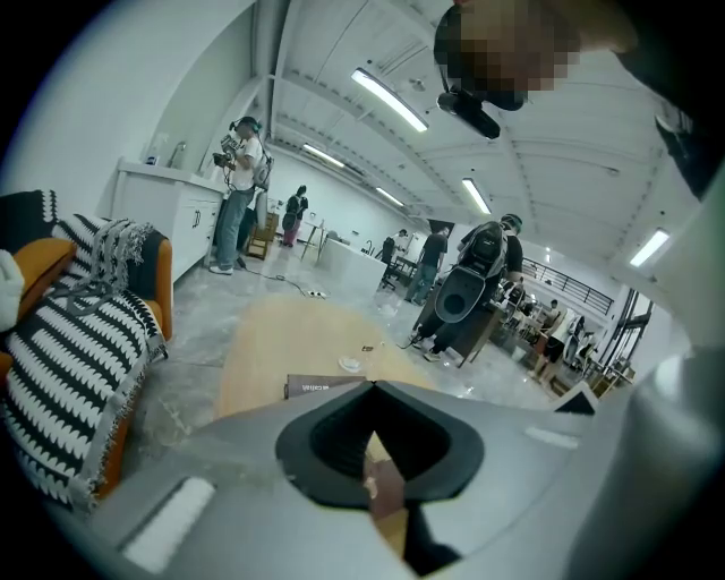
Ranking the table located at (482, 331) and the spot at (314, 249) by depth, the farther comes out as the spot at (314, 249).
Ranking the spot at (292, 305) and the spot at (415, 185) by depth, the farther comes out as the spot at (415, 185).
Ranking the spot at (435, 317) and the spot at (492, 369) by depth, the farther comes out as the spot at (492, 369).
